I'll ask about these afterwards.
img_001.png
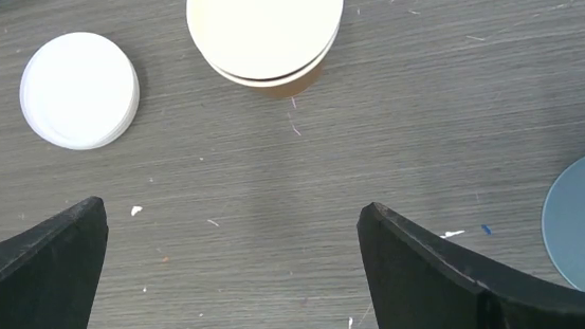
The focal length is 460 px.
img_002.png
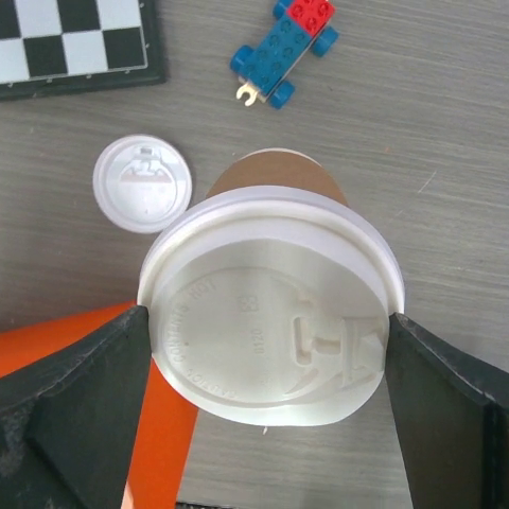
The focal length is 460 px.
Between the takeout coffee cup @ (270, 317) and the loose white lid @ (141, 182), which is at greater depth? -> loose white lid
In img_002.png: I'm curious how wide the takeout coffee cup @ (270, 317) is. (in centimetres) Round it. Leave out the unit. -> 8
